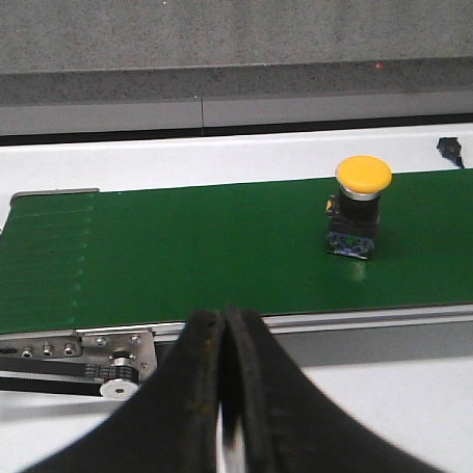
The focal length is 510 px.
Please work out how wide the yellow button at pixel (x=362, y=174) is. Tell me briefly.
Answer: Somewhere near 1.5 inches.
